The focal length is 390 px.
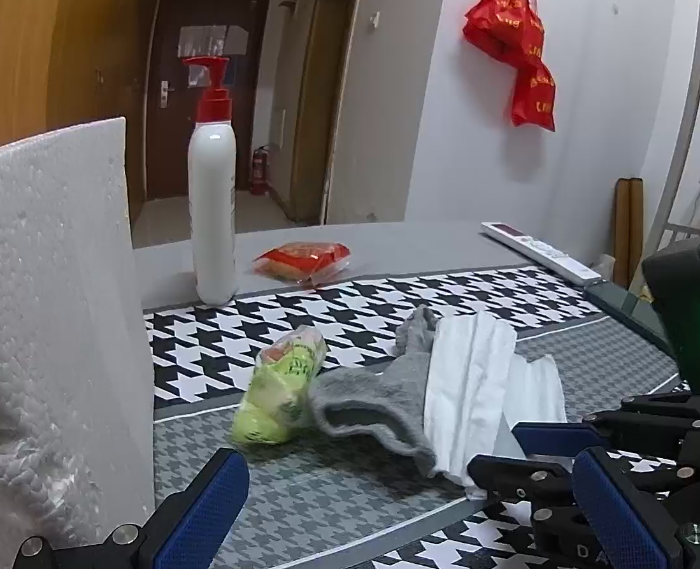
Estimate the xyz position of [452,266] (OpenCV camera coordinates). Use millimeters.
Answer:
(114, -21, 429)

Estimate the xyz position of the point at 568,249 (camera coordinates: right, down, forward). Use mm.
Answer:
(1162, -219, 1879)

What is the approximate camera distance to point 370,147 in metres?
1.649

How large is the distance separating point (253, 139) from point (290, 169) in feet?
3.205

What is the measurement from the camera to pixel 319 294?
1.131 ft

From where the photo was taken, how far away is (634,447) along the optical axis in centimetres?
13.8

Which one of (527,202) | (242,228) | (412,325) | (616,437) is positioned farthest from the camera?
(242,228)

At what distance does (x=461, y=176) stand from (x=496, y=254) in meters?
1.046

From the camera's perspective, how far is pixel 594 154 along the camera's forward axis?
1.652 metres

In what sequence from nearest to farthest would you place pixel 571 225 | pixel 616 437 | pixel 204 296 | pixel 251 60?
pixel 616 437
pixel 204 296
pixel 571 225
pixel 251 60

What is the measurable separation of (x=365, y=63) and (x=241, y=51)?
2.152 meters

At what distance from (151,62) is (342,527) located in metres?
3.885

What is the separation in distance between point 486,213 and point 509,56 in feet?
2.204

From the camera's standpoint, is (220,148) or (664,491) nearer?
(664,491)

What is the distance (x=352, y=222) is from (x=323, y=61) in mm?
1368

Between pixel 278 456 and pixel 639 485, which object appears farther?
pixel 278 456

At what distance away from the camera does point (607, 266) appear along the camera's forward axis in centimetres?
185.2

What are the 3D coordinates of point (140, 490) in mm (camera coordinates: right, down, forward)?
(-93, 82, 133)

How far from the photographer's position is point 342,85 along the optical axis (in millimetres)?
1887

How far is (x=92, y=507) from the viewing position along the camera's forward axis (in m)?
0.081

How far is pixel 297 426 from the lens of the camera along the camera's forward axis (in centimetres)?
18.8

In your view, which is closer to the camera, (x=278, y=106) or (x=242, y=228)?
(x=242, y=228)

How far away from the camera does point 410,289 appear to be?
36.9cm
